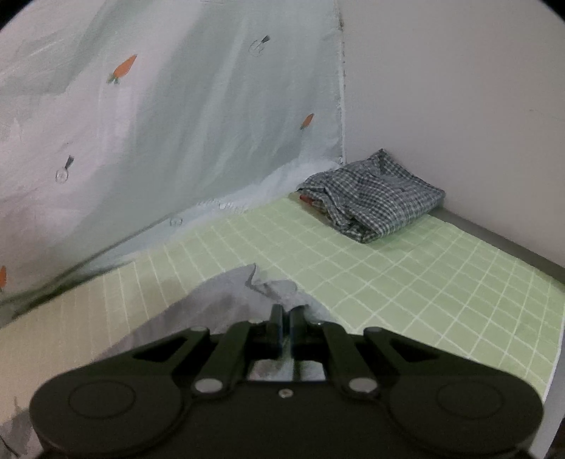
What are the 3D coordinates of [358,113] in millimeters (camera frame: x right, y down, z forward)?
(195, -359, 639)

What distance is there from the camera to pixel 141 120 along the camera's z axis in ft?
1.22

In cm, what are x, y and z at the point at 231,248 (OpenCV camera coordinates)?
(-10.4, 0.8, 47.9)

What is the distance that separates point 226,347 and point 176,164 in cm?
47.7

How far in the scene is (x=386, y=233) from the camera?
423mm

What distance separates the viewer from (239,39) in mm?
409

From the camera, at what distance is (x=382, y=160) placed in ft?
1.98

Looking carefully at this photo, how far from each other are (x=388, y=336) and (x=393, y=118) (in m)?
0.63

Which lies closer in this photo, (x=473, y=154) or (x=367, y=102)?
(x=473, y=154)

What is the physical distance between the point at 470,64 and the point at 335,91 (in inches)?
15.09

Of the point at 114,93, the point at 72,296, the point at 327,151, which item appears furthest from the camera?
the point at 327,151

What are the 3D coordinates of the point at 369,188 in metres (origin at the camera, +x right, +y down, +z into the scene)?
(0.168, -0.112, 0.506)

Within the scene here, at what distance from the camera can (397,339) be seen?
0.249 feet

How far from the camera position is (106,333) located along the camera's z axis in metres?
0.32

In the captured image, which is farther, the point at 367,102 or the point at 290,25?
the point at 367,102

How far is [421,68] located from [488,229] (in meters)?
0.39

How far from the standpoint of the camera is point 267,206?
1.984ft

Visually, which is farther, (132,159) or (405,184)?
(405,184)

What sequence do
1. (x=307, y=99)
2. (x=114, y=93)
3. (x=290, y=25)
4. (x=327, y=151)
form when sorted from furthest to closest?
(x=327, y=151) → (x=307, y=99) → (x=290, y=25) → (x=114, y=93)

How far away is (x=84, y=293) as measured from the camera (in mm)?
394

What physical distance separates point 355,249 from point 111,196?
1.495 ft

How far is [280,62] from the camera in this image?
49.3 cm

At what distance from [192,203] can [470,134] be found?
628 mm
